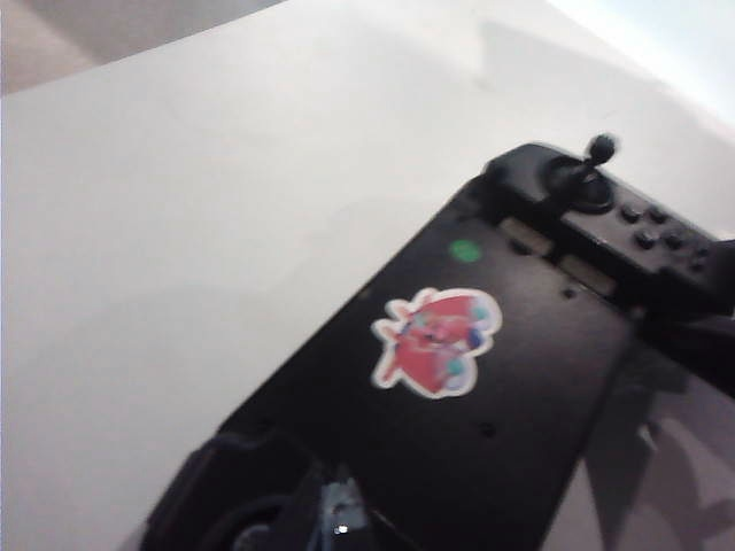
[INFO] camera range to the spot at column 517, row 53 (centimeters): 34.7
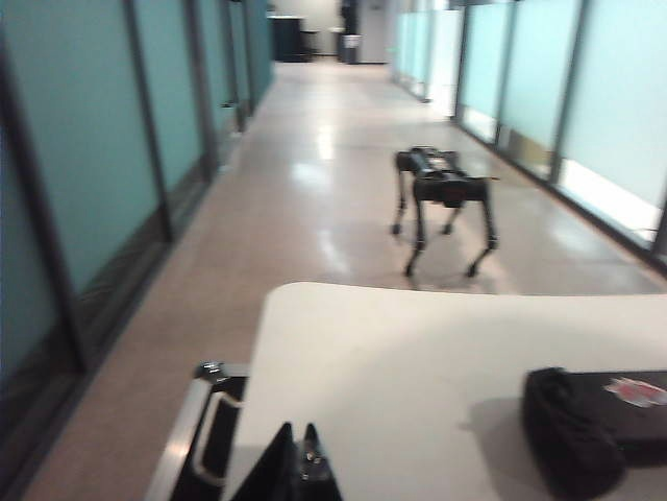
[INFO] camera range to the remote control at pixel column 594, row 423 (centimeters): 36.1
